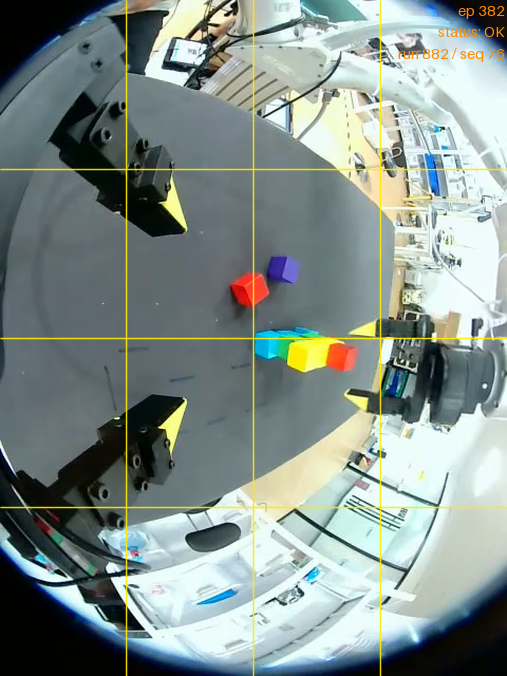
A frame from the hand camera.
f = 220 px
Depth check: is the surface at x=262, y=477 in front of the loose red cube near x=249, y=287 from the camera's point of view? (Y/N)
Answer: N.
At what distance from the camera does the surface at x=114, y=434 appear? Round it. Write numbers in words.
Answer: Six centimetres.
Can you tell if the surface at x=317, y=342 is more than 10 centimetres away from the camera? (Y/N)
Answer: Y.
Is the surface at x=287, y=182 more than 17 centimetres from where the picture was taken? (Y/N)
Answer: Y.
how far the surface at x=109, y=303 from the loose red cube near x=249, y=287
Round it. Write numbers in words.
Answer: Sixteen centimetres.
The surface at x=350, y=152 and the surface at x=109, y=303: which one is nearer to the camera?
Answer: The surface at x=109, y=303.
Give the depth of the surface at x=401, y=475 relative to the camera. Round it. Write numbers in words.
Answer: Three hundred eleven centimetres.
